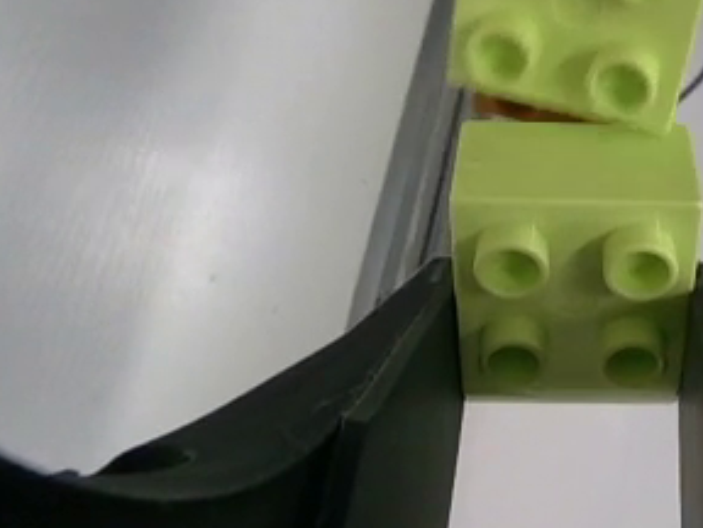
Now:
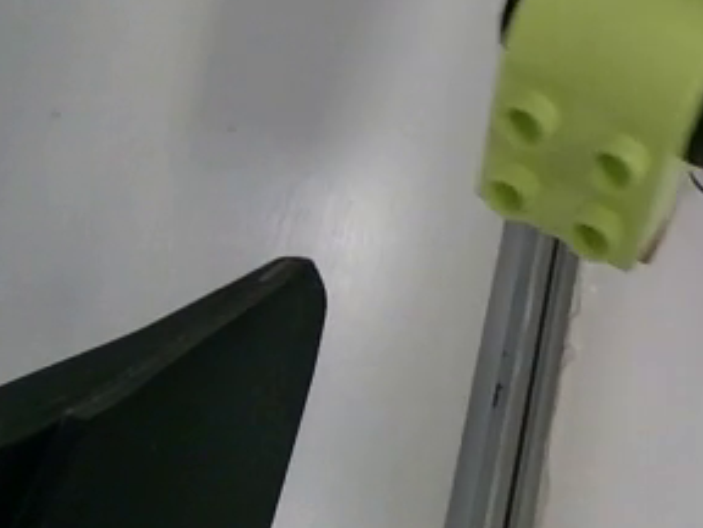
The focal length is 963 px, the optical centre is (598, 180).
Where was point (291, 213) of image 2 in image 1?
[171, 69]
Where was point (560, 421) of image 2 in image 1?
hidden
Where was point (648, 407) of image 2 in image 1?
hidden
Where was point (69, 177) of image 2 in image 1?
out of view
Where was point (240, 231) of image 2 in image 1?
[111, 77]
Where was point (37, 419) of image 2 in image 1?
on the gripper
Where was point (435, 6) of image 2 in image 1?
out of view
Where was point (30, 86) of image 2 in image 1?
out of view
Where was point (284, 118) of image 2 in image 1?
out of view
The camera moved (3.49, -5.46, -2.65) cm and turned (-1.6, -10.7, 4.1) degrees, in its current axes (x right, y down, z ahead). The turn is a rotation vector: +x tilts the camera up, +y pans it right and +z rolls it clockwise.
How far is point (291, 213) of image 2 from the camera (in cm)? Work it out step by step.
Same point in image 1: (171, 69)
Lens distortion: small
Corrected for the turn = (171, 69) rotated by (1.6, 10.7, -4.1) degrees = (364, 72)
Shift in y = 72 - 213 = -141 px
Pixels from centre = 72 - 180 = -108 px
Depth = (focal length * move down - pixels from centre * move ahead) / shift = (963 * (-5.46) - (-108) * (-2.65)) / (-141) = (-5257.98 - 286.2) / (-141) = -5544.18 / (-141) = 39.3 cm
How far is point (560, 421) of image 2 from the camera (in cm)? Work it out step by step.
Same point in image 1: hidden, so can't triangulate
Depth by eye: about 45.3 cm
